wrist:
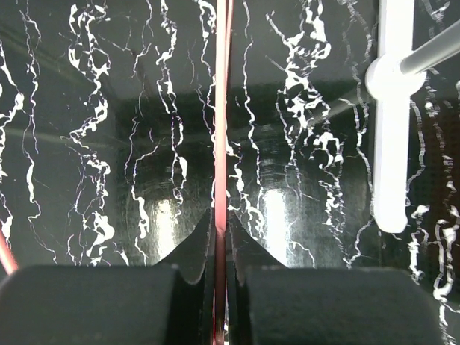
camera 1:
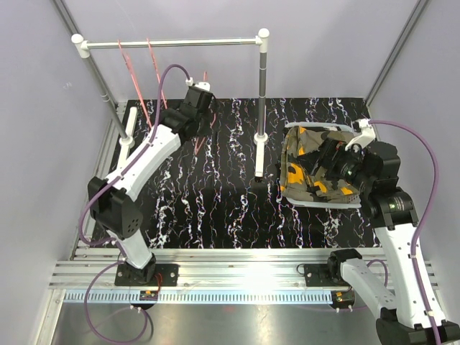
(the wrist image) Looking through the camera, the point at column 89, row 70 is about 0.366 m away.
